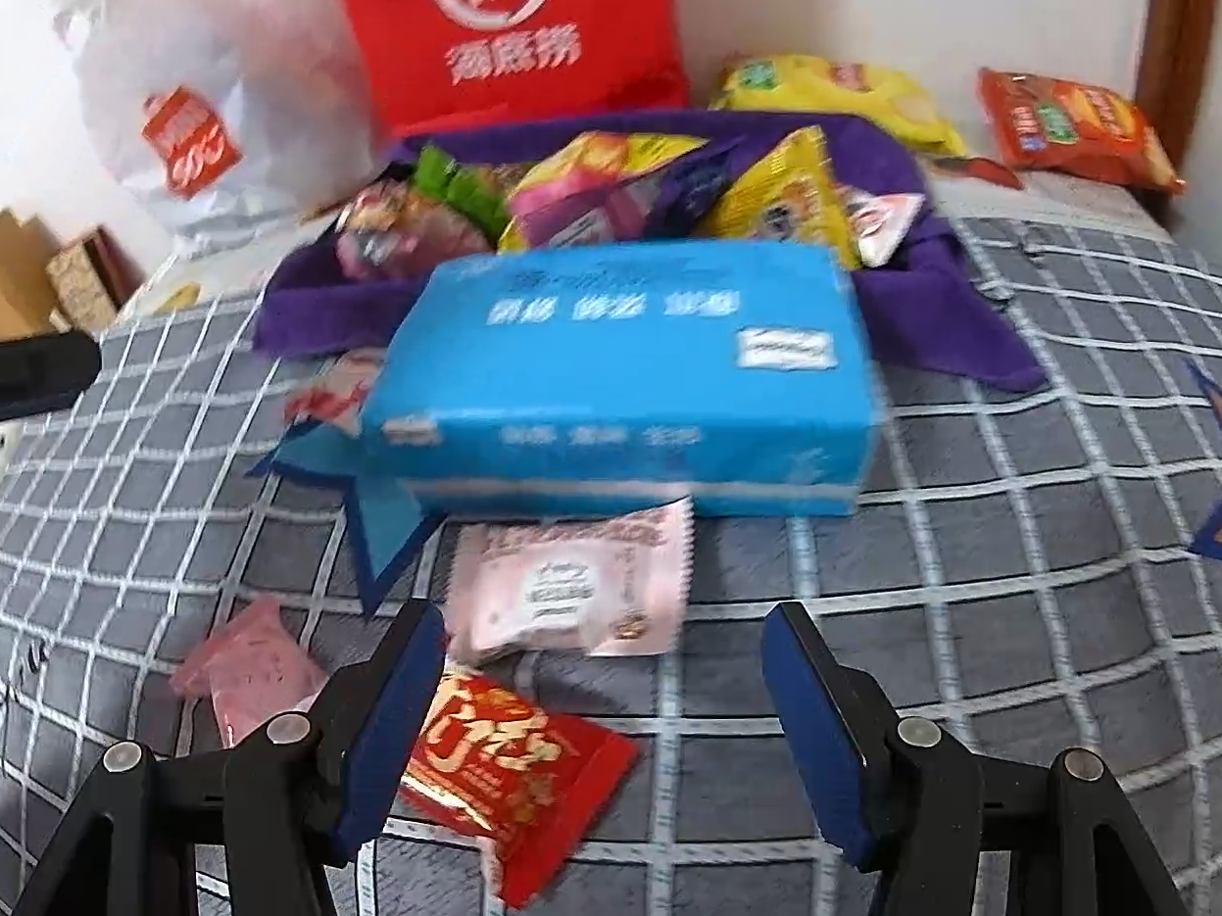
<question>Between the claim that the tissue pack @ column 632, row 368 is further left than the orange packet @ column 1073, row 128 and the claim that the orange packet @ column 1073, row 128 is further left than the tissue pack @ column 632, row 368, which is correct, the first claim or the second claim?
1) the first claim
2) the second claim</question>
<answer>1)</answer>
<question>Asked which side of the orange packet @ column 1073, row 128 the pink-white packet @ column 573, row 589 is on, which answer would be the truth, left or right?
1) left
2) right</question>
<answer>1)</answer>
<question>Would the yellow chip bag @ column 848, row 94 be cut away before the middle if you cropped the photo bit by bit from its right side?
1) yes
2) no</question>
<answer>1)</answer>
<question>If the picture stays fixed, which way must the frame move to put the yellow chip bag @ column 848, row 94 in the centre, left or right?
1) right
2) left</question>
<answer>1)</answer>
<question>Reading the picture as a north-up map, is the tissue pack @ column 632, row 368 further north than the pink-white packet @ column 573, row 589?
1) no
2) yes</question>
<answer>2)</answer>
